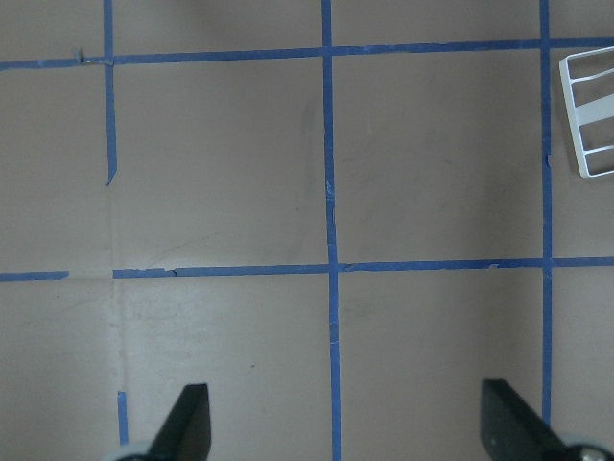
the spot at pixel (x=448, y=195) / the spot at pixel (x=209, y=24) distance (mm) = 324
the spot at pixel (x=191, y=210) / the spot at pixel (x=211, y=306) distance (mm) = 111
the spot at pixel (x=531, y=85) / the spot at pixel (x=153, y=396) distance (mm) = 548
the spot at pixel (x=191, y=210) depth (mm) = 501
the spot at pixel (x=8, y=404) distance to camera (mm) = 518
sensor-to-spot at pixel (x=153, y=396) distance (mm) = 513
measured depth of the spot at pixel (x=531, y=85) (mm) = 486
